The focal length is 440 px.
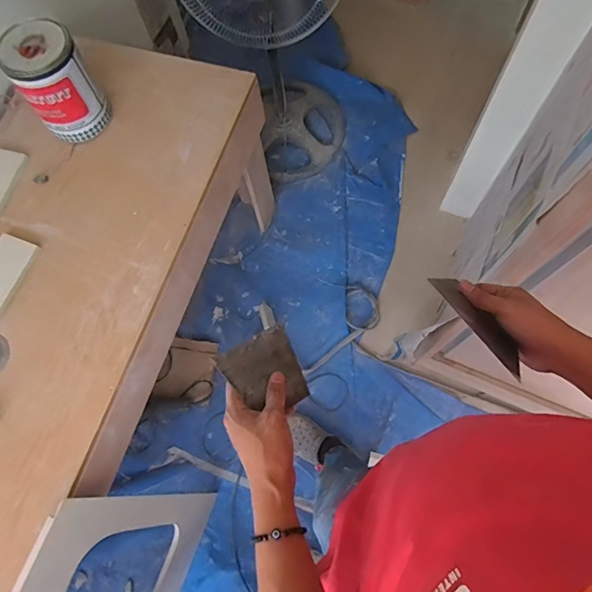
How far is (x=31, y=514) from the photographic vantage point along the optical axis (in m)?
0.835

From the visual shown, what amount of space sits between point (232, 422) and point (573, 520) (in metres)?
0.330

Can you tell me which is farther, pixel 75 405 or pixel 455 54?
pixel 455 54

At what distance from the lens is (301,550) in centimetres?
43.3

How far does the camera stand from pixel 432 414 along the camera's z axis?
1.412 m

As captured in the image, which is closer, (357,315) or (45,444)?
(45,444)

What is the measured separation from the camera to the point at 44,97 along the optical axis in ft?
3.061

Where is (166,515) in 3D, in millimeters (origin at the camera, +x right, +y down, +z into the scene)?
(-353, 598, 1174)

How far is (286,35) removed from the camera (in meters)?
1.234

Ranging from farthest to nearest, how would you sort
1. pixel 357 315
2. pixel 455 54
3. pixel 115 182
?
pixel 455 54
pixel 357 315
pixel 115 182

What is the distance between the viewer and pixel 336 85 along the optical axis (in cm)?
177.4

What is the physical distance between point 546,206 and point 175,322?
815 millimetres

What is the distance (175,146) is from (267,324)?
651 millimetres

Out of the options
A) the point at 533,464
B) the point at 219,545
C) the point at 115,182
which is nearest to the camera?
the point at 533,464

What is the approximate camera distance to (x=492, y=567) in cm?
23.3

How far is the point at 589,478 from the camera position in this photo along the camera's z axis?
26.6 centimetres

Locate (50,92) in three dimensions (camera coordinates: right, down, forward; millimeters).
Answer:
(-522, -433, 928)

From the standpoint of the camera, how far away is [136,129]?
1.076m

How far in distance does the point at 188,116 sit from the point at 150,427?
0.993 meters

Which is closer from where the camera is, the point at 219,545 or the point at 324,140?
the point at 219,545

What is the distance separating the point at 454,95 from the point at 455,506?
1.860 m

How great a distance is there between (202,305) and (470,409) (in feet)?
3.190

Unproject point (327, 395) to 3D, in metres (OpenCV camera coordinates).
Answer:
(0.104, 0.330, 1.434)
